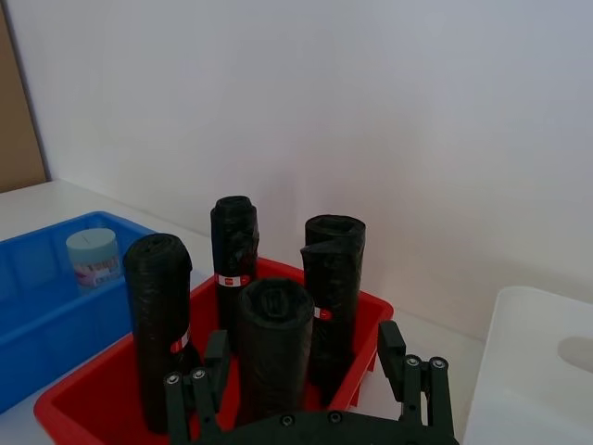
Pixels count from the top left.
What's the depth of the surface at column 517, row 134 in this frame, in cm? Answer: About 32.7 centimeters.
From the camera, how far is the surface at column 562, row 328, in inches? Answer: Close to 11.7 inches.
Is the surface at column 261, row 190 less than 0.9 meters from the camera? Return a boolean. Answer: true
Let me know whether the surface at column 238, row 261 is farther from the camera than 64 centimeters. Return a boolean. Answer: false
